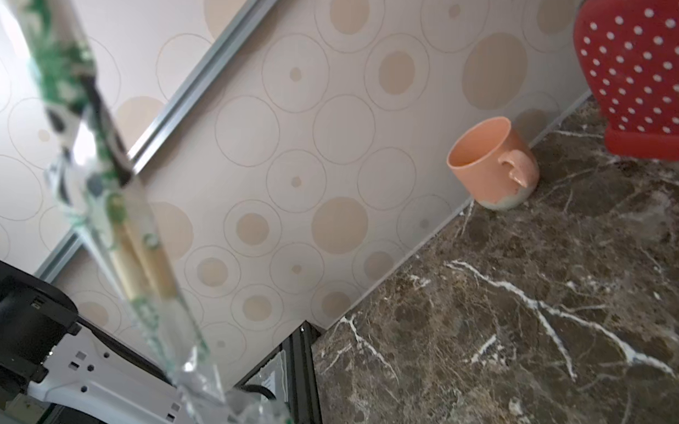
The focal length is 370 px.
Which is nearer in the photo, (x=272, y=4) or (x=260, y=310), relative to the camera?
(x=272, y=4)

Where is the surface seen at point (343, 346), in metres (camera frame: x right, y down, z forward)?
(0.005, 0.208, 0.597)

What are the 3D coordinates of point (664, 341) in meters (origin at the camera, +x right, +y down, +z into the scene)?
(0.260, 0.100, 0.325)

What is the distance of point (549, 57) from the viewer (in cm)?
64.7

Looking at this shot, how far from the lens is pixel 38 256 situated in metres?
0.588

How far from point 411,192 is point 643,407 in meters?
0.429

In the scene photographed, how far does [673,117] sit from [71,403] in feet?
2.036

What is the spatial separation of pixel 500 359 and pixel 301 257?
1.231 ft

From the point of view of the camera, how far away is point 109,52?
517mm

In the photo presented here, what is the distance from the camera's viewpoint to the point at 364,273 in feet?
2.358

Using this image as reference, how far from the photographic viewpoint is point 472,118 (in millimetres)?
657

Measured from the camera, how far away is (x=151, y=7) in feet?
1.678

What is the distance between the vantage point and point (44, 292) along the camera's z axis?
0.334 meters

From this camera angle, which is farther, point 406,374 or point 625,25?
point 406,374

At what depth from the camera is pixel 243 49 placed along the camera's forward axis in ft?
1.815

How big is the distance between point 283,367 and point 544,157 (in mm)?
533

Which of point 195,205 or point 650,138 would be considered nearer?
point 650,138

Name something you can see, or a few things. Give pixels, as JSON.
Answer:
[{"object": "packaging", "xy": [50, 58]}]
